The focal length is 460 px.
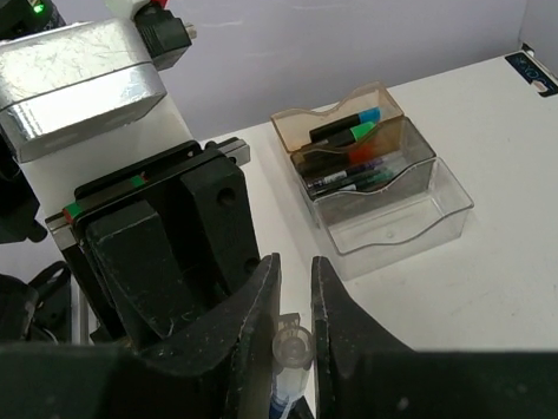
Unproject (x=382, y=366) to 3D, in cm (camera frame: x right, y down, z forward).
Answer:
(0.8, 1.1, 3.3)

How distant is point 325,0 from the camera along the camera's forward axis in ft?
2.064

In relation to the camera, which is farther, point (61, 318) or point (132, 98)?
point (61, 318)

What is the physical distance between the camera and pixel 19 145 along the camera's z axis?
4.76 inches

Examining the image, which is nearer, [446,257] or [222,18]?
[446,257]

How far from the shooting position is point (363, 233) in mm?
560

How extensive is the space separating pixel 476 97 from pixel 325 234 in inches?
13.55

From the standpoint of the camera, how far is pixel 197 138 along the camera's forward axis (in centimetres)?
75.5

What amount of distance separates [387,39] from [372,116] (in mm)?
144

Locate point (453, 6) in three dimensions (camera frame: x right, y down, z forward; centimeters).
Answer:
(26.4, -30.8, 68.1)

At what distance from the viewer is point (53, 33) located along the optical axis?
122 millimetres

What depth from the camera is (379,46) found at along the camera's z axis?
27.74 inches

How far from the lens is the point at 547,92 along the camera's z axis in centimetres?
65.4

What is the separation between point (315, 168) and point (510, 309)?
0.290 metres

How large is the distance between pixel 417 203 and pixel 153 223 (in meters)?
0.467

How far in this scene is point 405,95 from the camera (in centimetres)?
69.7

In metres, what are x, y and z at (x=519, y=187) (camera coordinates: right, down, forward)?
(0.306, -0.029, 0.563)

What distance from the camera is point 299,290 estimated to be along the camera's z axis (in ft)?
1.735

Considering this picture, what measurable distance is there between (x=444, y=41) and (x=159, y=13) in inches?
27.31

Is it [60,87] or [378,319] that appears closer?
[60,87]

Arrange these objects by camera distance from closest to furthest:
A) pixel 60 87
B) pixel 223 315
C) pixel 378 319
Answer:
1. pixel 223 315
2. pixel 60 87
3. pixel 378 319

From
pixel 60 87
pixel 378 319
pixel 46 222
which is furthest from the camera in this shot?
pixel 378 319

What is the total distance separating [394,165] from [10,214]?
462mm
